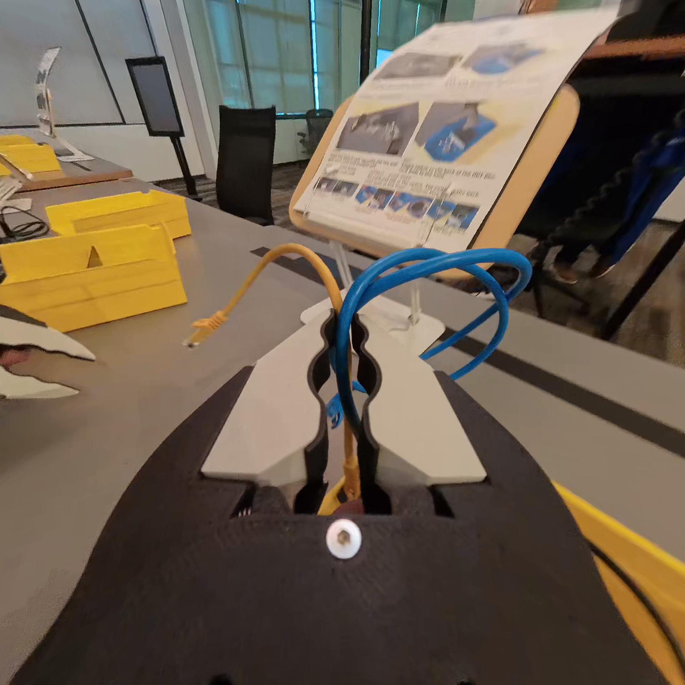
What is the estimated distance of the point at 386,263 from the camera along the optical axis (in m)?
0.127

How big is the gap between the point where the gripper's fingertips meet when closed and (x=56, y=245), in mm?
724

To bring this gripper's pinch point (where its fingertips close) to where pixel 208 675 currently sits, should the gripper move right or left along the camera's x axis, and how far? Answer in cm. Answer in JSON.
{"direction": "left", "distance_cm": 1.8}

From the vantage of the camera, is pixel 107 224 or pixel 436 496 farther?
pixel 107 224

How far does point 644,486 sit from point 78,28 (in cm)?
593.9

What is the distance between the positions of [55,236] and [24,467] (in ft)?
3.024

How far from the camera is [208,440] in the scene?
0.071 meters

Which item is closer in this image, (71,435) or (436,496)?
(436,496)

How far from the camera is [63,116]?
3550 mm

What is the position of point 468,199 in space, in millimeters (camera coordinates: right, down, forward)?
(145, -164, 331)

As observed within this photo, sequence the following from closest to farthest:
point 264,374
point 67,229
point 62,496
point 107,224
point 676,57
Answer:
point 264,374 < point 62,496 < point 107,224 < point 67,229 < point 676,57

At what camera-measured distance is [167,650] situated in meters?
0.038

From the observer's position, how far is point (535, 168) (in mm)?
305

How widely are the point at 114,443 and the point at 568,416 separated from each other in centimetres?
55.3

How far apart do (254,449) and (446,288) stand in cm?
61.7

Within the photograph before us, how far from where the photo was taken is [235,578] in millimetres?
45

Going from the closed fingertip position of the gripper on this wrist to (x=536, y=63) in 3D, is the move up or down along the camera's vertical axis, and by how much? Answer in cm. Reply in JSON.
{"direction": "up", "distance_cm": 30.9}

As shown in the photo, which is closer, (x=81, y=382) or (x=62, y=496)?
(x=62, y=496)

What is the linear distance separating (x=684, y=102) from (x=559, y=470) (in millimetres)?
1857

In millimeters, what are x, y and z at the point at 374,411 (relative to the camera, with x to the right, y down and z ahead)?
(9, 19, 79)

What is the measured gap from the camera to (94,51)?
350.5 cm

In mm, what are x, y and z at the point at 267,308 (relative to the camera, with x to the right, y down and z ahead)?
(-146, -67, 561)

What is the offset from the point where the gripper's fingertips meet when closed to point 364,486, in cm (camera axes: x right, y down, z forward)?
(1.4, 11.3, 4.3)

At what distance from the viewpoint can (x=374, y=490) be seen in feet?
0.614

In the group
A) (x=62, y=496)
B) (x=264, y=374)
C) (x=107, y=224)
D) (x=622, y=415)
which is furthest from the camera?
(x=107, y=224)

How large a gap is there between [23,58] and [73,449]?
5.385 m

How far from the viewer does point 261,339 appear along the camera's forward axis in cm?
48.5
